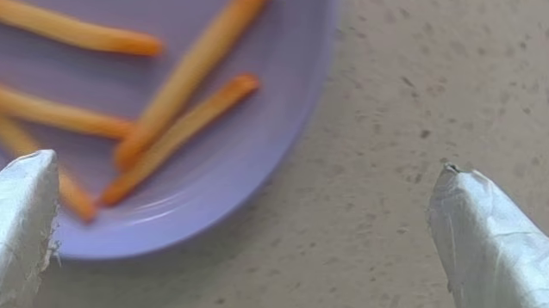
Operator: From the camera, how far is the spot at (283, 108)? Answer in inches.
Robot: 8.6 inches
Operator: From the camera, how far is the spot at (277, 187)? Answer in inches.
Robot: 9.3 inches
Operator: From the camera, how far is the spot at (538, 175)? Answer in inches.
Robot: 8.9 inches
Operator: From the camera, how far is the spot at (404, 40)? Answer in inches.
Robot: 8.6 inches
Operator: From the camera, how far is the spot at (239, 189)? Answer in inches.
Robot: 8.5 inches
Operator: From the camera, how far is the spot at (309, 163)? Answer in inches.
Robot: 9.2 inches
